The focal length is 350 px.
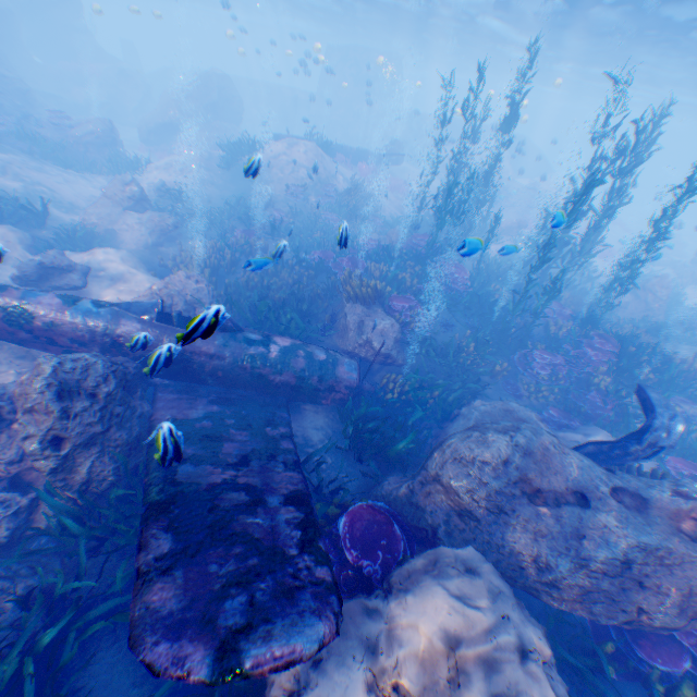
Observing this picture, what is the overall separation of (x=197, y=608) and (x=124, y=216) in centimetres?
1457

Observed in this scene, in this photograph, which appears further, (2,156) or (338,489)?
(2,156)

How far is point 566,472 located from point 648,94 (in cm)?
5280

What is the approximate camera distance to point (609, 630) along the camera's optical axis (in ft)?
20.3

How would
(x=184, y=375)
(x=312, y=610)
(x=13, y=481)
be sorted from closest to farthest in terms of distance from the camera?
(x=312, y=610), (x=13, y=481), (x=184, y=375)

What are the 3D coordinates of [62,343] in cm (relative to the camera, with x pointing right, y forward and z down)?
(-580, 707, -10)

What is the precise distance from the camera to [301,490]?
5.01m

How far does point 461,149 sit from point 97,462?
16.1 metres

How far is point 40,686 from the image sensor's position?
4.04 m

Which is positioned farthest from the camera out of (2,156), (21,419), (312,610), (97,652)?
(2,156)

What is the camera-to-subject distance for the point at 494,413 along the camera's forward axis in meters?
8.95

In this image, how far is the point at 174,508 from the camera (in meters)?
4.36

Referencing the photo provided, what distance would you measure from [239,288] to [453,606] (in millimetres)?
10297

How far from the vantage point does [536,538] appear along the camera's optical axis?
565cm

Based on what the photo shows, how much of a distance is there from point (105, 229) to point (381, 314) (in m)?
11.2

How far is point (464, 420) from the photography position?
8.82 m

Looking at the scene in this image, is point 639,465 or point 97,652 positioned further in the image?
point 639,465

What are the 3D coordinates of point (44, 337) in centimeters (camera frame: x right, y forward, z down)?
(-608, 696, -23)

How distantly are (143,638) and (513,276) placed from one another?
17.2 meters

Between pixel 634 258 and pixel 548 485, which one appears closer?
pixel 548 485

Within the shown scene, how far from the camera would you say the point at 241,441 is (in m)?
6.28

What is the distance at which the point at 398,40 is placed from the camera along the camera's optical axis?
135ft

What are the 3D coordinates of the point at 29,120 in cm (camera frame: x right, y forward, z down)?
(-1712, 1873, -1227)
